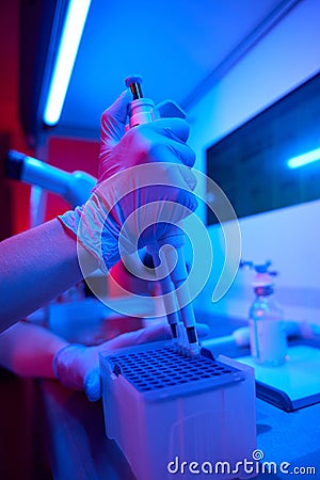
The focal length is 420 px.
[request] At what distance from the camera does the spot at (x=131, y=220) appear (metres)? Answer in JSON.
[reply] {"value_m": 0.372}
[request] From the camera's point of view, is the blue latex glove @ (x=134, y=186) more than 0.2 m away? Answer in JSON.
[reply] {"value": true}
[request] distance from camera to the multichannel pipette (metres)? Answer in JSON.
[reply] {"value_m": 0.372}
